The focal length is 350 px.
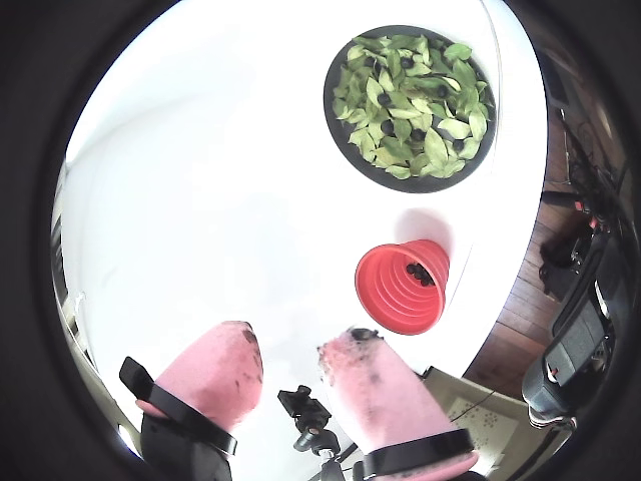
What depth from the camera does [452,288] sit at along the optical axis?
1.037ft

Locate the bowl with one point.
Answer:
(410, 105)

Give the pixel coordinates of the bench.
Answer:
[201,180]

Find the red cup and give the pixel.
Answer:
[402,283]
